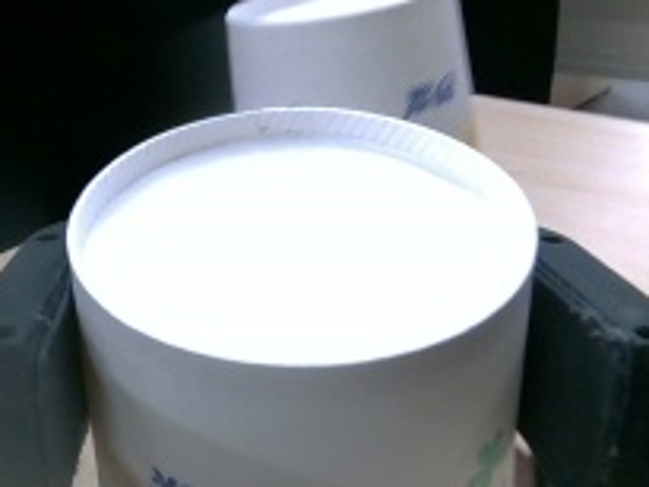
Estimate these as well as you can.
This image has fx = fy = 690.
**Could you tell me how far apart pixel <603, 339> and pixel <188, 428> really are?**
Close to 4.4 cm.

**Could you tell me how far apart pixel <555, 181> and pixel <159, 441> really are?**
Close to 43.1 cm.

**Could you tell me how far apart pixel <324, 381> and pixel <400, 298> really are?**
Close to 1.4 cm.

**Report the depth value at pixel <159, 441>.**
The camera is 6.9 cm from pixel <159, 441>.

**Could you estimate how far pixel <603, 339> is from the camera?**
The camera is 7.7 cm from pixel <603, 339>.

